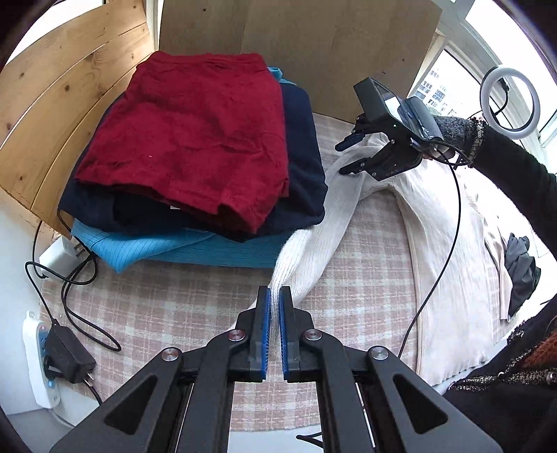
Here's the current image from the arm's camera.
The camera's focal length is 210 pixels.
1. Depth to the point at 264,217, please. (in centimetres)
16.6 centimetres
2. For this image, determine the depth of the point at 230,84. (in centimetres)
20.5 centimetres
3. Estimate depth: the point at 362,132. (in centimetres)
20.8 centimetres
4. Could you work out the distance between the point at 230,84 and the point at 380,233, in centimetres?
30.6 centimetres
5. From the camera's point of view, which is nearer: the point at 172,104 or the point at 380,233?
The point at 172,104
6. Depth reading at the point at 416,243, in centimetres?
31.6 centimetres
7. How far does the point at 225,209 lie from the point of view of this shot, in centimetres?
15.4 centimetres
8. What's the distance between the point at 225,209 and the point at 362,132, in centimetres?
17.6 centimetres
